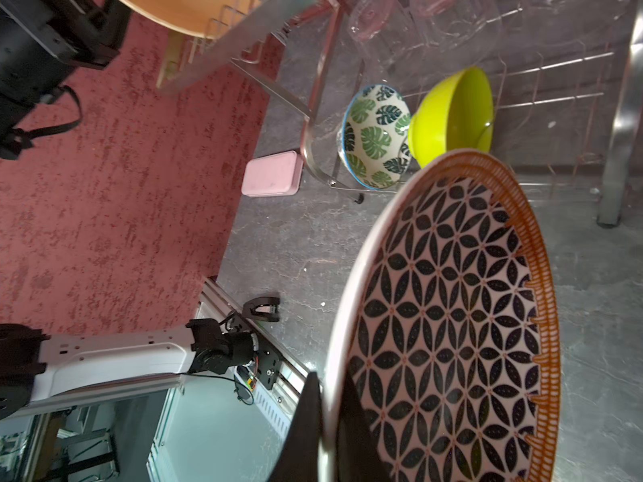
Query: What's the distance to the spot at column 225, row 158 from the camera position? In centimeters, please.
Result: 78.7 centimeters.
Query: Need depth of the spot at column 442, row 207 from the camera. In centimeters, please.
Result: Somewhere near 13.1 centimeters.
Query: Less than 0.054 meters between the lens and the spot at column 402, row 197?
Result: no
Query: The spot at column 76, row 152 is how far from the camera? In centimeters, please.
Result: 57.3 centimeters or so.
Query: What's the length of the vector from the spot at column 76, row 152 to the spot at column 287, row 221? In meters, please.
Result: They're about 0.461 meters apart.
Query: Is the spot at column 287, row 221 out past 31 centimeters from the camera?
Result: yes
